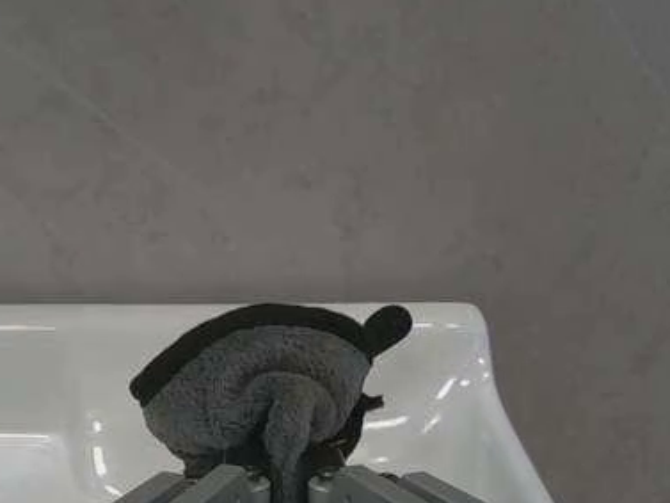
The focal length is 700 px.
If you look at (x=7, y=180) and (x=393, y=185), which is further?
(x=393, y=185)

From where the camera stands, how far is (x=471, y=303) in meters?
0.421

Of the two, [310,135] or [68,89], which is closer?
[68,89]

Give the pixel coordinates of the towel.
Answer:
[258,375]

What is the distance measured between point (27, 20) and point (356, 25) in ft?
0.495

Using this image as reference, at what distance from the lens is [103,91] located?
323mm

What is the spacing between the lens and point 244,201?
36.4 cm

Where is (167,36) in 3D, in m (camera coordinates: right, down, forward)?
(-0.078, -0.100, 0.319)

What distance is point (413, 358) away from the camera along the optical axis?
1.230ft

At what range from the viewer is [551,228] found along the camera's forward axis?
40.8 cm

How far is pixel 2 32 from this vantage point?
0.302 m

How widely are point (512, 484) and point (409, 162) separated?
16.7 cm

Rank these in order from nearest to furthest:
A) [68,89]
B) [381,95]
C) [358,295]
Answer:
1. [68,89]
2. [381,95]
3. [358,295]

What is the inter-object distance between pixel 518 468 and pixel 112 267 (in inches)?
8.98

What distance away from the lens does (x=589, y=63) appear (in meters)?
0.366

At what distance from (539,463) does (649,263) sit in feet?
0.526

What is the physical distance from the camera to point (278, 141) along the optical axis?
353 mm

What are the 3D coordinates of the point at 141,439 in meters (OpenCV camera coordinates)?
(-0.101, 0.099, 0.347)
